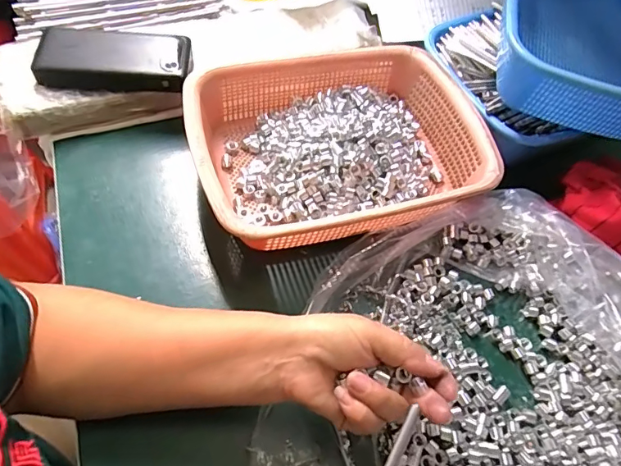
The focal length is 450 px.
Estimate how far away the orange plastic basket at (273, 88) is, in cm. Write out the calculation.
Opposite edges: (195, 170), (478, 113)
Actual size ≈ 30.3 cm
Size in pixels = √((478 − 195)² + (170 − 113)²) = 289 px
Distance = focal length × actual size ÷ size in pixels = 450 × 30.3 ÷ 289 = 47.2 cm
